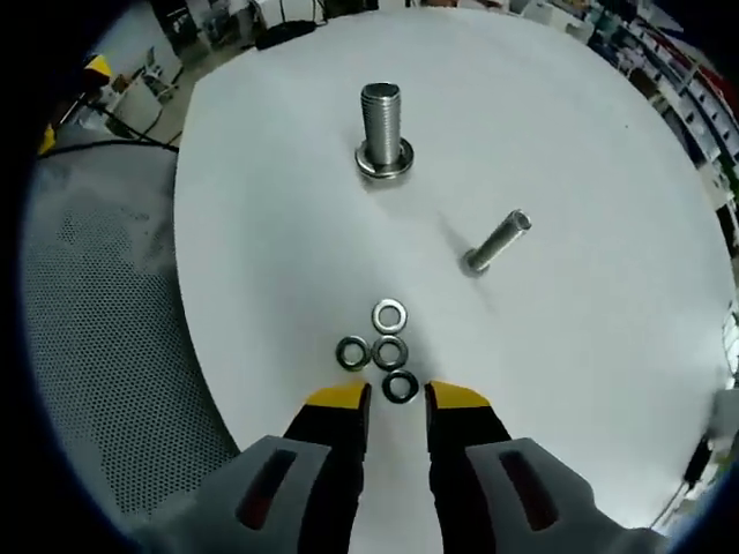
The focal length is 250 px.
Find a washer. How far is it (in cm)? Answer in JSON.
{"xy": [386, 305], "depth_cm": 13.3}
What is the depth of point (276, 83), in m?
0.20
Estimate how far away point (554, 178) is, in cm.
15.5
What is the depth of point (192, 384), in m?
0.13
